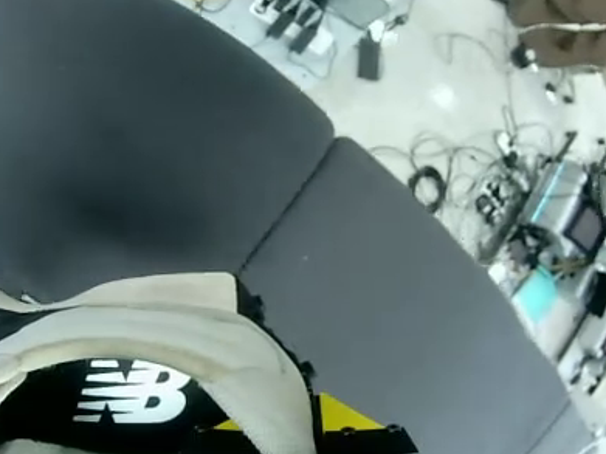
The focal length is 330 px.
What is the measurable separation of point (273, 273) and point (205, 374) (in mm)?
288

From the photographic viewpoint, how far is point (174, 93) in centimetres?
29.6

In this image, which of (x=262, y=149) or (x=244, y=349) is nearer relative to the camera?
(x=244, y=349)

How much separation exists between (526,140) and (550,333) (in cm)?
145.7

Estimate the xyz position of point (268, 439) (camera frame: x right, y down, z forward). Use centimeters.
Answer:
(-0.9, 5.4, 7.1)

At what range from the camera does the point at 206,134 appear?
314 mm

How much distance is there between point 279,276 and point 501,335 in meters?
0.44

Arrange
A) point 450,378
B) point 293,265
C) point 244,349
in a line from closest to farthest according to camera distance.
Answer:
point 244,349 < point 293,265 < point 450,378

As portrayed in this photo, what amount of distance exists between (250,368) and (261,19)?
3.426 feet

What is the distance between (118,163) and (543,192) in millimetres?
1678

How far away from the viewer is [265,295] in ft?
1.20

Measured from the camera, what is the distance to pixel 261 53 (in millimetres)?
894

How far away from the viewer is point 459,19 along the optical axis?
1149 mm

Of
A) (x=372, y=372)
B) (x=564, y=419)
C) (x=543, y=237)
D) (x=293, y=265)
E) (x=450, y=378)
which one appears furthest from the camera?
(x=543, y=237)

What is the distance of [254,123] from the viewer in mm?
324

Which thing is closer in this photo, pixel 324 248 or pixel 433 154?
pixel 324 248

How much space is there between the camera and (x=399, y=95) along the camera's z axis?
1.15m

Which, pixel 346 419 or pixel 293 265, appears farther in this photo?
pixel 293 265

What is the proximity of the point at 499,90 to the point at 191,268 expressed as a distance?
158.5 centimetres

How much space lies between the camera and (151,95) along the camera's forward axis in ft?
0.95

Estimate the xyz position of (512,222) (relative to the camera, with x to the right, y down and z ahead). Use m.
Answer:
(1.013, -0.056, 1.363)

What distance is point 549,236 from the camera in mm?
1207

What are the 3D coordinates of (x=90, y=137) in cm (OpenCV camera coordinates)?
(-21.7, -10.1, 27.9)
